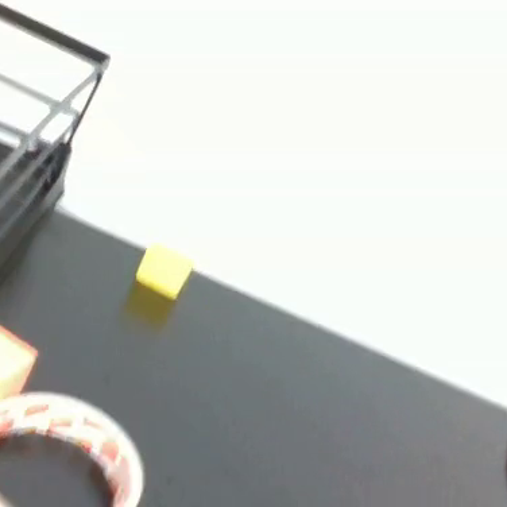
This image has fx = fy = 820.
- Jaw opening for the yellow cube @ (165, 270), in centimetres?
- 3.7 cm, roughly.
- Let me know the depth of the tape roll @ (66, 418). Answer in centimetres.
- It's about 46.7 cm away.
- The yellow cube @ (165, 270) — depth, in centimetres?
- I'd estimate 64.2 cm.
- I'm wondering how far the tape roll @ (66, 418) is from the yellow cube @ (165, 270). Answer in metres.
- It comes to 0.192 m.
